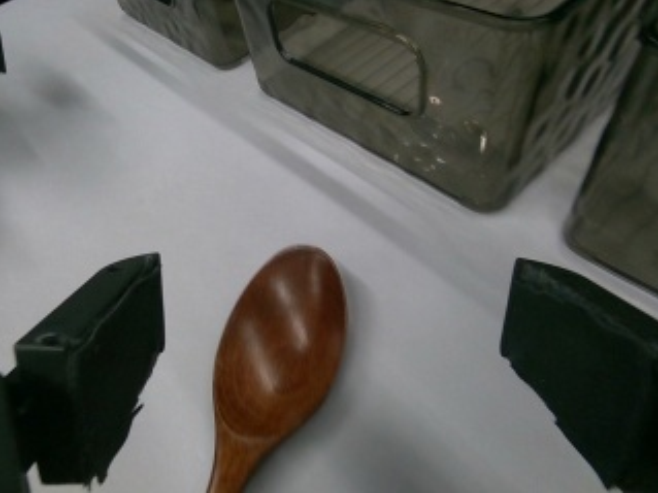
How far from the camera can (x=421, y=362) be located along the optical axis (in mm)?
147

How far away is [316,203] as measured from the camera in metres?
0.19

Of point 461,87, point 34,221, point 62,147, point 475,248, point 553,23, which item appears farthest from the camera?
point 62,147

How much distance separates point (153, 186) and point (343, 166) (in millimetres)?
94

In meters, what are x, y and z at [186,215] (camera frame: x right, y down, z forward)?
(-0.065, -0.014, 0.200)

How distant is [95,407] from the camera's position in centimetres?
6.4

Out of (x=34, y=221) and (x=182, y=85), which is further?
(x=182, y=85)

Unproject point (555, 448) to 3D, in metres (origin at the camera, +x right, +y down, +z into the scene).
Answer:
(0.062, 0.055, 0.128)

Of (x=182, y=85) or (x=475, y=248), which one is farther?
(x=182, y=85)

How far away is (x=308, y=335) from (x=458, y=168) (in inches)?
3.29

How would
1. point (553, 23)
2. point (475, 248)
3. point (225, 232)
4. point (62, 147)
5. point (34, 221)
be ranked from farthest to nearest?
point (62, 147)
point (34, 221)
point (225, 232)
point (475, 248)
point (553, 23)

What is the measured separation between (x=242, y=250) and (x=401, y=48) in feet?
0.32

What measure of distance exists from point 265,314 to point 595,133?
155 mm

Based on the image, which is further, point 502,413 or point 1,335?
point 1,335

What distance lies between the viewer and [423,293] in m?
0.16

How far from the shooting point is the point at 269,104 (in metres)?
0.24

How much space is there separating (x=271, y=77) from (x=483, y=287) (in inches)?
5.79

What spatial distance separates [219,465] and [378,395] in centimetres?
5.2

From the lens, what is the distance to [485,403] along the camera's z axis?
137 mm

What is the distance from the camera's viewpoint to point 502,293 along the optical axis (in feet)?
0.52

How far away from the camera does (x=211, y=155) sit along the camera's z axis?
0.22 m

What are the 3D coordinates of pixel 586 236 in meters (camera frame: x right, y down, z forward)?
(0.085, -0.003, 0.157)

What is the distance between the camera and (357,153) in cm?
20.7
